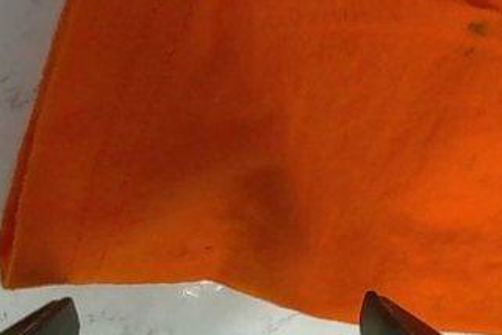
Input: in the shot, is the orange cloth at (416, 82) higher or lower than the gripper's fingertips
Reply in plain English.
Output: In the shot, the orange cloth at (416, 82) appears higher than the gripper's fingertips.
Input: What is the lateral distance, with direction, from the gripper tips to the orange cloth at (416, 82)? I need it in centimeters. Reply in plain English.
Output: Seen from the wrist camera, the orange cloth at (416, 82) is offset from the fingertips by 5.5 cm to the right.
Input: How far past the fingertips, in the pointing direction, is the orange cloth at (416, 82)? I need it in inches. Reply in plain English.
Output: In the gripper's forward direction, the gap from the tips to the orange cloth at (416, 82) measures 2.3 in.
